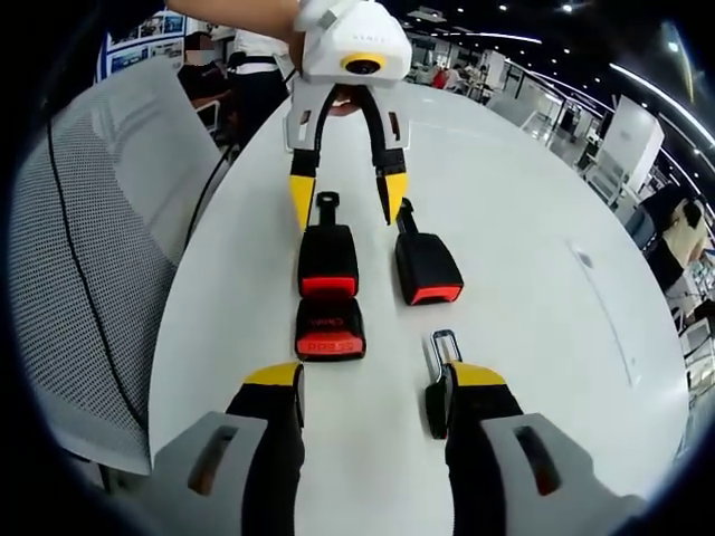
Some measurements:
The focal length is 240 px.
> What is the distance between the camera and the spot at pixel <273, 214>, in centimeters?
Somewhere near 27.0 cm.
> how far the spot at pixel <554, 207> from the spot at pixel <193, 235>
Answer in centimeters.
Roughly 68.3 cm in a straight line.
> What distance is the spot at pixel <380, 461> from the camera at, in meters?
Close to 0.126 m.
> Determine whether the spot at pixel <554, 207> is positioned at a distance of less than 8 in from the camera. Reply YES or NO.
NO.
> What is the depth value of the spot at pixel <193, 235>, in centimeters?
Approximately 23.5 cm.
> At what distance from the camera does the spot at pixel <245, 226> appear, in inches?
Its depth is about 10.0 in.
